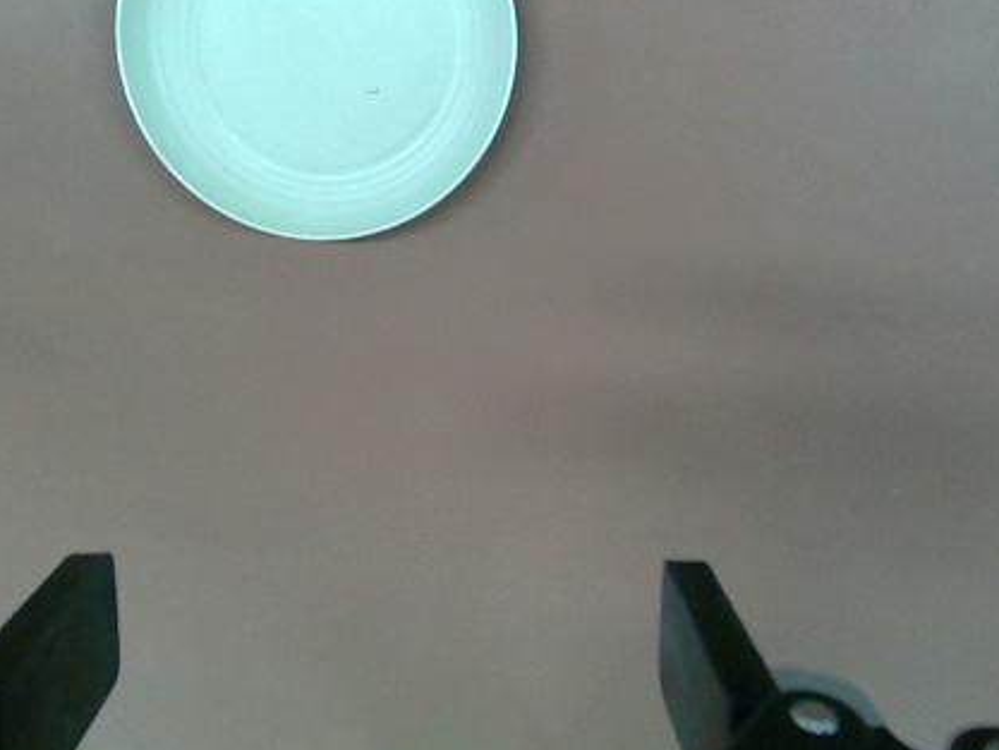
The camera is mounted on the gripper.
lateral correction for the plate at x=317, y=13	left
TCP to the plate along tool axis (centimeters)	40
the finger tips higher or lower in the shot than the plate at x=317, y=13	lower
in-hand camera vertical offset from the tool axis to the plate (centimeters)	up by 15
